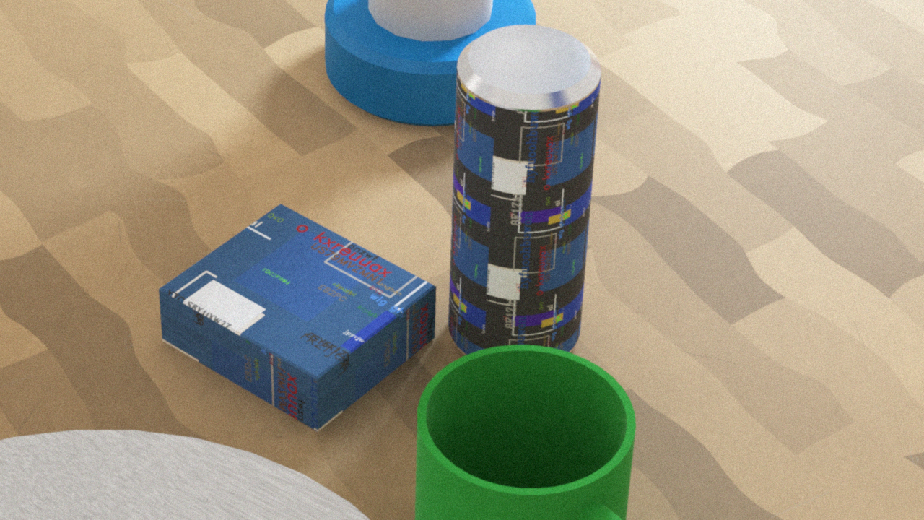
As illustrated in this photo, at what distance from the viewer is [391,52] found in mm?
1025

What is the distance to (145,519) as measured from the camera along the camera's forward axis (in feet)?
2.73

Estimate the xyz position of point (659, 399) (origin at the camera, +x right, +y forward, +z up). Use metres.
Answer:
(0.077, 0.906, -0.055)

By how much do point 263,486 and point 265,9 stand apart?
0.34 meters

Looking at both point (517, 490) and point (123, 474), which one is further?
point (123, 474)

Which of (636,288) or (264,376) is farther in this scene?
(636,288)

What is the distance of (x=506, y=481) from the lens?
84.9cm

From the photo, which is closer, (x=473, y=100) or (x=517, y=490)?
(x=517, y=490)

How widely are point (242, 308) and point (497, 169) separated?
12.0 cm

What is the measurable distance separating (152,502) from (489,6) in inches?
12.33

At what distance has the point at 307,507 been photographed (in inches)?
32.59

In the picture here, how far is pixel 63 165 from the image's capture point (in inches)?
39.84

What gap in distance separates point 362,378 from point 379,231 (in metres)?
0.10

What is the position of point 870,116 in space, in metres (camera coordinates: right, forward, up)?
(0.187, 1.058, 0.065)

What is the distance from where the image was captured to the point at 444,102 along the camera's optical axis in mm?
1030

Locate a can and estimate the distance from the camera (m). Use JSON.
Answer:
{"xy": [522, 188], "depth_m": 0.853}

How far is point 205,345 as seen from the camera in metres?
0.91

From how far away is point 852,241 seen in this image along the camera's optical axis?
0.99 m
